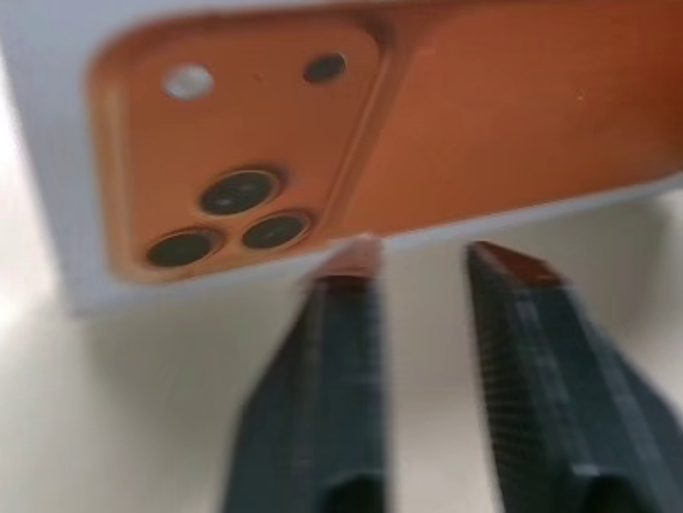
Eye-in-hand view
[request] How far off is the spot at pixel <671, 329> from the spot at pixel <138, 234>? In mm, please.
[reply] The segment joining the spot at pixel <138, 234> and the spot at pixel <671, 329> has a length of 147 millimeters.
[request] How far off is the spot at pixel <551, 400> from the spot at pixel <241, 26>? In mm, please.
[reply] The segment joining the spot at pixel <241, 26> and the spot at pixel <551, 400> has a length of 57 millimeters.
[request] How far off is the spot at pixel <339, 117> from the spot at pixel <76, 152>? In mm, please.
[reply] The segment joining the spot at pixel <76, 152> and the spot at pixel <339, 117> has a length of 39 millimeters.
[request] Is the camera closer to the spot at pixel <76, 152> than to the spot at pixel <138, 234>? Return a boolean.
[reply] true
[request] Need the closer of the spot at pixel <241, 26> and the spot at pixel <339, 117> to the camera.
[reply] The nearer to the camera, of the spot at pixel <241, 26> and the spot at pixel <339, 117>, is the spot at pixel <241, 26>.
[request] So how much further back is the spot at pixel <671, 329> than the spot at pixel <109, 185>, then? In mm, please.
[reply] Along the optical axis, the spot at pixel <671, 329> is offset behind the spot at pixel <109, 185> by 84 millimeters.
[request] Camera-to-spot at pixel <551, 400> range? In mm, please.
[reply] From the viewpoint of this photo, the spot at pixel <551, 400> is 66 millimeters away.
